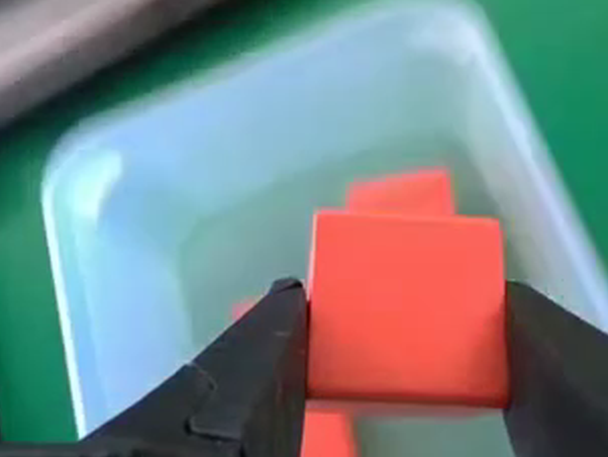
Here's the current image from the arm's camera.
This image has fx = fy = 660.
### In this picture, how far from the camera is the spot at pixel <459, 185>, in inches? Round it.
9 in

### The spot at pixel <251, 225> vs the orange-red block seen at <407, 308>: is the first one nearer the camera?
no

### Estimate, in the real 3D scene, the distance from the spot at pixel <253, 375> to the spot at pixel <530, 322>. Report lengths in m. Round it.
0.04 m

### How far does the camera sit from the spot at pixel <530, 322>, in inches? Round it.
3 in

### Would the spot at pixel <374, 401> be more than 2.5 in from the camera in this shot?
yes

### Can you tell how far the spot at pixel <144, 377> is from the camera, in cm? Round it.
19 cm

